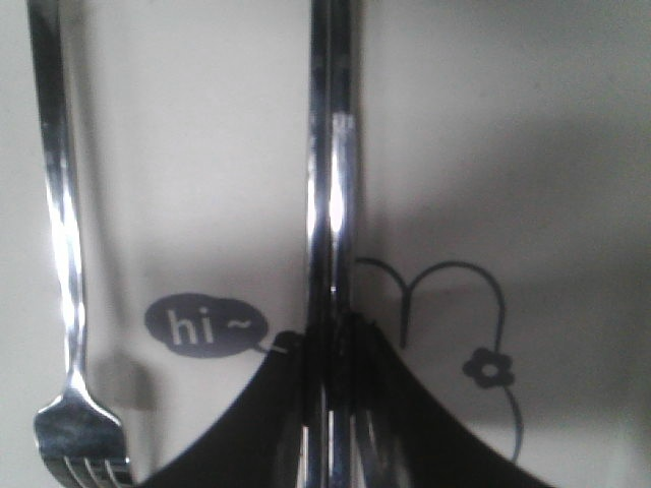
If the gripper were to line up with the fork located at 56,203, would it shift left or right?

left

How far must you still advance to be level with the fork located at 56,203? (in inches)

0.7 in

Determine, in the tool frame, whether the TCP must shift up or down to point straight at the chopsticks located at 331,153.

up

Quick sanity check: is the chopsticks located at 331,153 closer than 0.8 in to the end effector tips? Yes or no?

no

